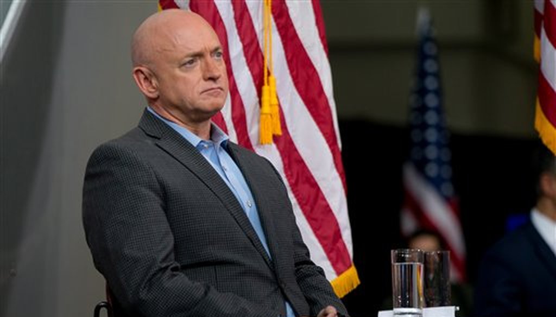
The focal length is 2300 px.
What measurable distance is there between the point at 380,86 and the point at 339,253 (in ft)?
19.4

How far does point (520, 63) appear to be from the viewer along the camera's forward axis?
42.8ft

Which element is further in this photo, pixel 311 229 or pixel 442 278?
pixel 311 229

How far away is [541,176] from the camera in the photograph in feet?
32.9

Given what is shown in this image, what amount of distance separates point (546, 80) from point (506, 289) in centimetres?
192

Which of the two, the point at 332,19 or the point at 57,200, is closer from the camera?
the point at 57,200

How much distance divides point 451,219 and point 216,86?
23.9ft

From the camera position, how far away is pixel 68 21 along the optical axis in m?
7.40

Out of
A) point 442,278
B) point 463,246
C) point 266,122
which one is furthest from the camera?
point 463,246

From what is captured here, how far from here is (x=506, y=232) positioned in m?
13.0

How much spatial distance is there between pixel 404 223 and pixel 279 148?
5.59 metres

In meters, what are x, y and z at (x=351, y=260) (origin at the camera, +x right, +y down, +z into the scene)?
(0.23, 0.32, 7.20)

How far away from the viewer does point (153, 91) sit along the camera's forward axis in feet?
17.7

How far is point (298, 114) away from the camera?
7.05 metres

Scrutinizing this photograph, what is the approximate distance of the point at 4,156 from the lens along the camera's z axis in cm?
674

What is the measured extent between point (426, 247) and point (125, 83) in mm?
4246

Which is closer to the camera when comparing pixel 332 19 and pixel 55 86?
pixel 55 86

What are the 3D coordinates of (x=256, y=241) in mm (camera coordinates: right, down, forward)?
(-49, 189, 5191)

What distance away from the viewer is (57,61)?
7.25m

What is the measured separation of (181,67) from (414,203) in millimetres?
7391

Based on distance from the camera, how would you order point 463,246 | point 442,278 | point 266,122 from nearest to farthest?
1. point 442,278
2. point 266,122
3. point 463,246

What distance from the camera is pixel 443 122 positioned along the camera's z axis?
12719mm

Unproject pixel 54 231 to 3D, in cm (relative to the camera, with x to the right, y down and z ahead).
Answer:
(-70, 23, 717)
